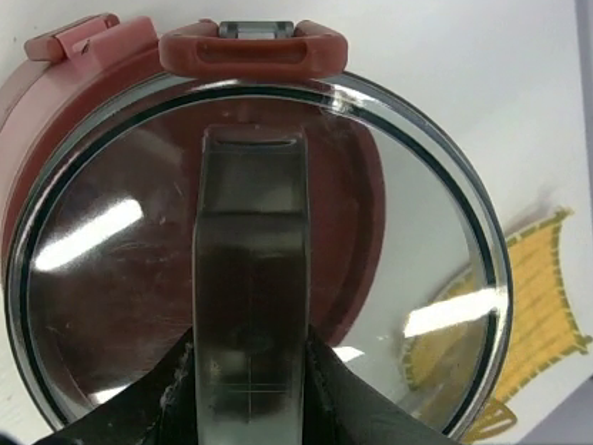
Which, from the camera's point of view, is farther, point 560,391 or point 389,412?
point 560,391

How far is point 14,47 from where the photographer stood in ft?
0.936

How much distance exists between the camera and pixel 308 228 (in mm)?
113

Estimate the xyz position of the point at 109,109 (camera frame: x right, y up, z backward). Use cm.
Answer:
(-4.8, 2.9, -14.4)

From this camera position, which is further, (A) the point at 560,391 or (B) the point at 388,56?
(A) the point at 560,391

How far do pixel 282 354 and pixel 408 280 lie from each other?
0.062m

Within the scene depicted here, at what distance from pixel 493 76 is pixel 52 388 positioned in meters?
0.427

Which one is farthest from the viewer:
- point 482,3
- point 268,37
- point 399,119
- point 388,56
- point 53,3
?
point 482,3

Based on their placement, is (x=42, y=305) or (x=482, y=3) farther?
(x=482, y=3)

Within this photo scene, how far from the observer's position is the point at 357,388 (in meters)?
0.098

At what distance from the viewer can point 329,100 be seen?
14.4cm

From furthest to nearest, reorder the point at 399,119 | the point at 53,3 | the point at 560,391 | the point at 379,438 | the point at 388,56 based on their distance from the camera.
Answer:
the point at 560,391 → the point at 388,56 → the point at 53,3 → the point at 399,119 → the point at 379,438

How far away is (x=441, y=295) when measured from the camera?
16.4cm

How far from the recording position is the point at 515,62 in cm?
48.6

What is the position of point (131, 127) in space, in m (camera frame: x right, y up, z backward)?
(-0.043, 0.025, -0.146)

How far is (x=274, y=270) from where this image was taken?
0.364ft

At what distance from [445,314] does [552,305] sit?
513mm

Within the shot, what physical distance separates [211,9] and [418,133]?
228mm

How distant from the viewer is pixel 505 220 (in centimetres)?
54.6

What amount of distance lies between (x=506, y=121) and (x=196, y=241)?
1.476 feet

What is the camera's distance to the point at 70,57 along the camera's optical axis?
0.646 feet

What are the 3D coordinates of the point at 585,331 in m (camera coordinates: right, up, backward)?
(0.352, -0.134, -0.698)

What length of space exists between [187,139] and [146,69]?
26 mm
